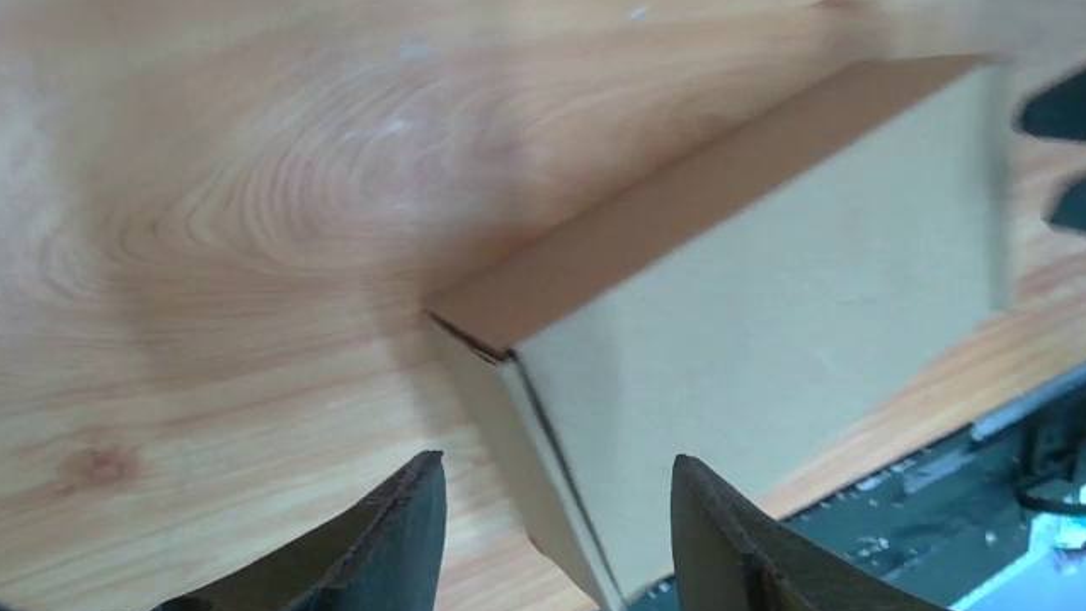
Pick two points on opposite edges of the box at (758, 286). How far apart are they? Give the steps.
Physical size ≈ 9.7 cm
Endpoints: (687, 159), (839, 431)
Size in the image = √((839 − 687)² + (431 − 159)²) = 312 px
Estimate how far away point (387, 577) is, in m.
0.097
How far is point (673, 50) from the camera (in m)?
0.217
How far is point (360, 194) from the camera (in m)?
0.185
